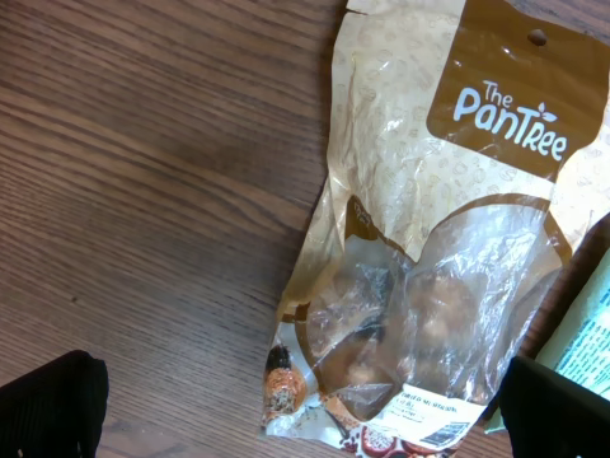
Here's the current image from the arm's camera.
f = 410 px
Question: Please tell me the depth of the spot at (287, 265) as seen from the camera.
Options: 12 centimeters | 75 centimeters | 40 centimeters | 22 centimeters
Answer: 22 centimeters

Question: Give the 3D distance separating the spot at (83, 213) and the spot at (524, 255).
Options: 10 centimeters | 22 centimeters
Answer: 22 centimeters

Question: What depth would a depth sensor at the camera report for the spot at (83, 213)?
Options: 46 centimeters | 21 centimeters | 10 centimeters | 97 centimeters
Answer: 21 centimeters

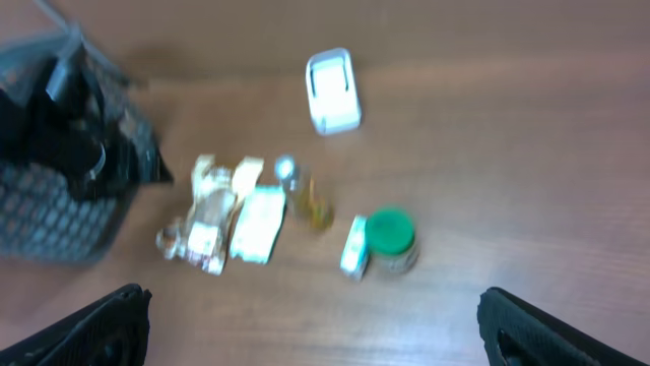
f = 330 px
Question: Please tell me the depth of the spot at (532, 214) as seen from the camera.
Options: 81 centimeters | 140 centimeters | 47 centimeters | 27 centimeters
Answer: 47 centimeters

Question: Give the 3D distance separating the spot at (532, 214) and the spot at (334, 229).
Options: 50 centimeters | 10 centimeters | 30 centimeters | 17 centimeters
Answer: 30 centimeters

Question: What depth would a depth sensor at the camera report for the spot at (334, 229)?
Options: 55 centimeters | 31 centimeters
Answer: 55 centimeters

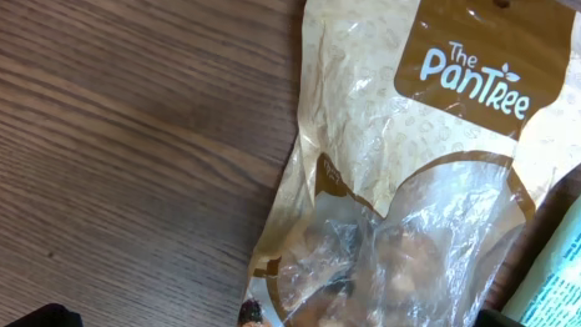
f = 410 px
Question: Please tell me the depth of the spot at (137, 43) as seen from the camera.
Options: 20 centimeters | 11 centimeters
Answer: 20 centimeters

Question: Give the 3D distance separating the spot at (575, 66) and the spot at (422, 39).
Options: 4 centimeters | 2 centimeters | 7 centimeters
Answer: 7 centimeters

Question: What depth would a depth sensor at the camera report for the spot at (575, 66)?
Options: 18 centimeters | 8 centimeters | 4 centimeters
Answer: 18 centimeters

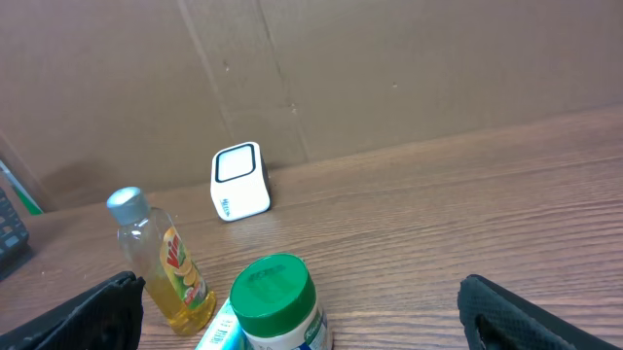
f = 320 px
Question: Please tell me the depth of the spot at (71, 183) as seen from the camera.
Options: 121 centimeters | 178 centimeters | 55 centimeters | 82 centimeters
Answer: 82 centimeters

Question: Give the 3D distance separating the spot at (539, 87) and the spot at (179, 160).
Options: 51 centimeters | 72 centimeters | 103 centimeters | 147 centimeters
Answer: 72 centimeters

Question: What depth would a depth sensor at the camera report for the spot at (97, 175)?
Options: 79 centimeters | 35 centimeters | 119 centimeters | 52 centimeters
Answer: 79 centimeters

